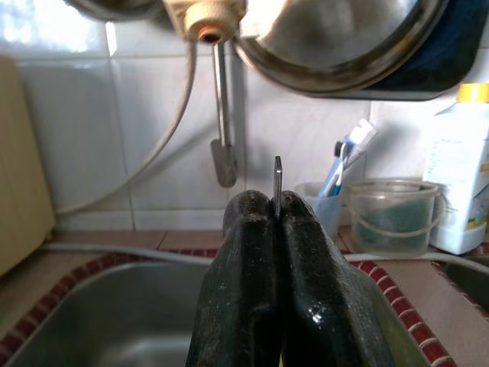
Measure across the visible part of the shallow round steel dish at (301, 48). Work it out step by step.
Real span ≈ 22.4 cm
Opposite edges: (237, 48), (416, 48)
Span in the image = 416 - 237 = 179 px
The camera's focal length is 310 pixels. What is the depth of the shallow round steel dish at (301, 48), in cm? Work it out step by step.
Depth = focal length · real span / span in the image = 310 · 22.4 / 179 = 38.8 cm
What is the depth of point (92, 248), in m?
0.438
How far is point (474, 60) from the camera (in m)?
0.394
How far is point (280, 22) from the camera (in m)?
0.363
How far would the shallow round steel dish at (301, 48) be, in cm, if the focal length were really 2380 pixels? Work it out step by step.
Depth = focal length · real span / span in the image = 2380 · 22.4 / 179 = 297.8 cm
